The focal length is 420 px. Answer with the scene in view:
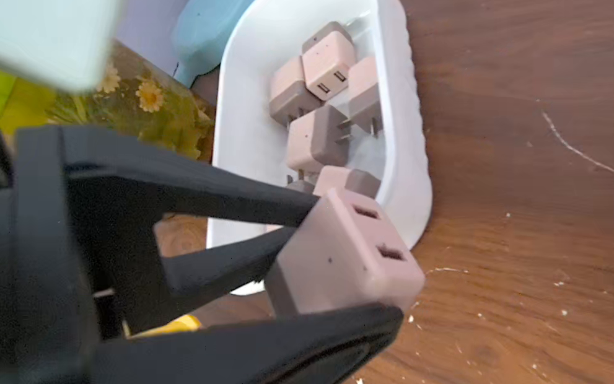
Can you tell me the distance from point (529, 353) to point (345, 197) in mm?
140

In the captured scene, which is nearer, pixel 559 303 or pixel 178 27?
pixel 559 303

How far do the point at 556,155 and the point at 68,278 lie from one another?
0.779ft

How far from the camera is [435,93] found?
311 millimetres

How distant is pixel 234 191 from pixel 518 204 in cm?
17.5

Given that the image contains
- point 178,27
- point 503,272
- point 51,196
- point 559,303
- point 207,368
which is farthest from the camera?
point 178,27

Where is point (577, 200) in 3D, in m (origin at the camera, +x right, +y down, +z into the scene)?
(0.149, 0.004, 0.207)

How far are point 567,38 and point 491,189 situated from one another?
10.3 cm

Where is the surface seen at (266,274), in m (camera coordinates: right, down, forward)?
(-0.014, 0.030, 0.164)

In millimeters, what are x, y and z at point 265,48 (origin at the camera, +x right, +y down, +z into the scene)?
(-33, -123, 416)

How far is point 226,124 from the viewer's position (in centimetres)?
38.4

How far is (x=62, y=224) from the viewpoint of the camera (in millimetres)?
102

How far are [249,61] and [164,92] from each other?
0.12m

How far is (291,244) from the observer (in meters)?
0.15

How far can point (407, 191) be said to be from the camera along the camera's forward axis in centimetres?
24.3

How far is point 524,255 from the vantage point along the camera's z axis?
21.6 cm

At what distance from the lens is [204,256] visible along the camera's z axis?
0.533 feet

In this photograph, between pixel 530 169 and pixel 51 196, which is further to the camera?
pixel 530 169

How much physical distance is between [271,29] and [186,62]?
0.23 meters

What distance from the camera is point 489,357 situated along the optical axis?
8.26 inches

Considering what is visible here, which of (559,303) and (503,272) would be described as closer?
(559,303)

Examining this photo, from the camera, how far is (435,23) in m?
0.34

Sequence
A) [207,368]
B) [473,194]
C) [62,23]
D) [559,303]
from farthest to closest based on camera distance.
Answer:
1. [473,194]
2. [559,303]
3. [207,368]
4. [62,23]
